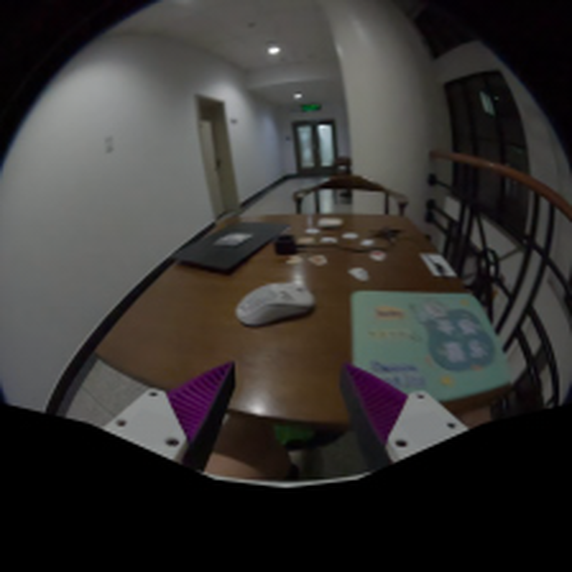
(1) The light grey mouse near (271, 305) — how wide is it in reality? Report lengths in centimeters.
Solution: 6.4 cm
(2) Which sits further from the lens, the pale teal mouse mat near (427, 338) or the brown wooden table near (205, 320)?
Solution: It would be the brown wooden table.
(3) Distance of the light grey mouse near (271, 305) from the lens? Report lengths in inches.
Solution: The light grey mouse near (271, 305) sits about 13.3 in away.
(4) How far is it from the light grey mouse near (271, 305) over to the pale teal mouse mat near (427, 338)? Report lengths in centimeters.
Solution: My estimate is 24.0 cm.
